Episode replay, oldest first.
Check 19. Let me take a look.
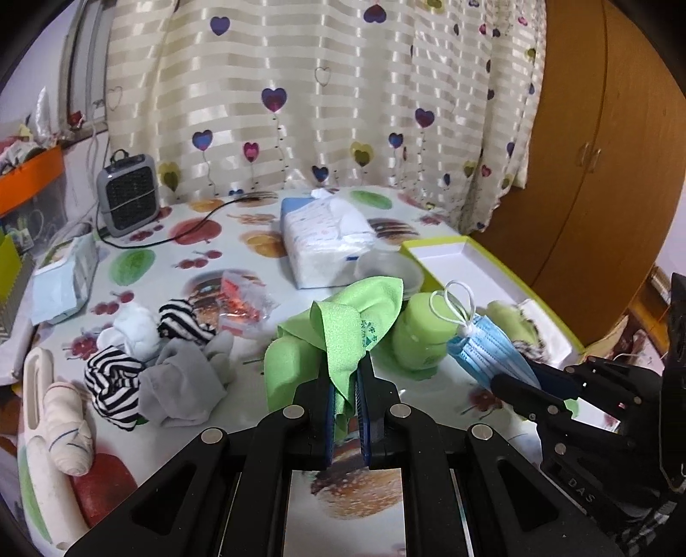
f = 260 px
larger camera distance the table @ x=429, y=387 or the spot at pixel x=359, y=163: spot at pixel x=359, y=163
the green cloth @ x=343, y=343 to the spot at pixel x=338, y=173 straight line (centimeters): 66.5
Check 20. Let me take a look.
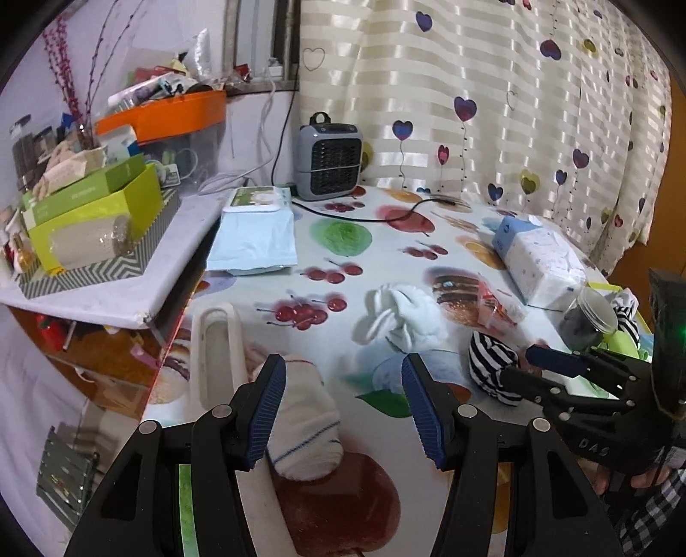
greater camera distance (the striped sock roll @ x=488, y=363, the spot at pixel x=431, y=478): striped sock roll @ x=488, y=363
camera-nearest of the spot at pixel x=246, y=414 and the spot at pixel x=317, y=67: spot at pixel x=246, y=414
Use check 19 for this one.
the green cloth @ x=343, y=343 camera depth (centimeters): 9.9
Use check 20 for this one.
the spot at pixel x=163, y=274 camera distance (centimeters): 27.9
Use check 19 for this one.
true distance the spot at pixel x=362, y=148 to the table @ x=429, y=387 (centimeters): 65.0
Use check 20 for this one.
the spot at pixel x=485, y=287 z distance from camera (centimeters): 25.3
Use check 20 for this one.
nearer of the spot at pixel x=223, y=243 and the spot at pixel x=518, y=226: spot at pixel x=223, y=243
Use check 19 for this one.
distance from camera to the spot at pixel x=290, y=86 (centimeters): 47.0
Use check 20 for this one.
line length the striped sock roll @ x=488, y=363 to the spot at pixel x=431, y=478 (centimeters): 10.3
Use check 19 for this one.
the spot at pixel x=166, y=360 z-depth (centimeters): 16.0
